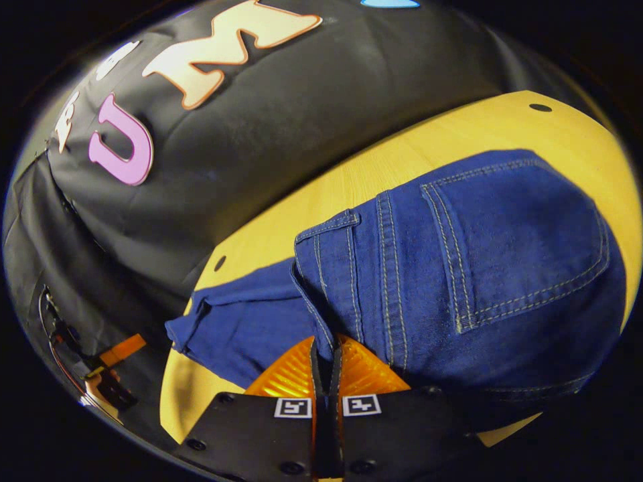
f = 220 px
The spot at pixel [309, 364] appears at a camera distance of 0.096 meters.
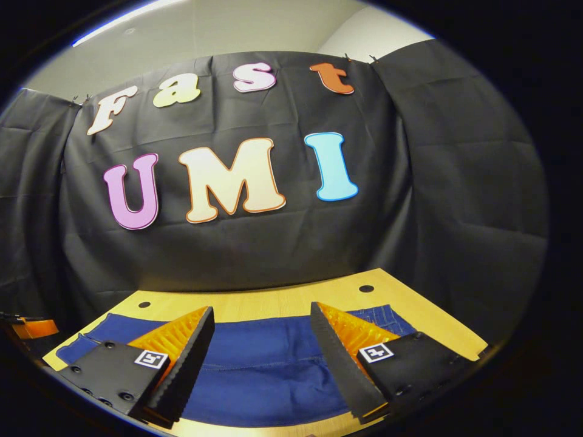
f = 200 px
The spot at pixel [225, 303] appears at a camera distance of 0.583 meters.
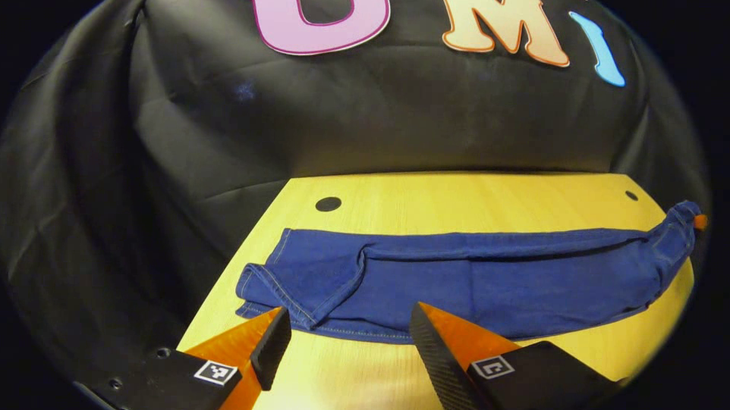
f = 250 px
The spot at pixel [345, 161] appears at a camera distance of 0.547 meters.
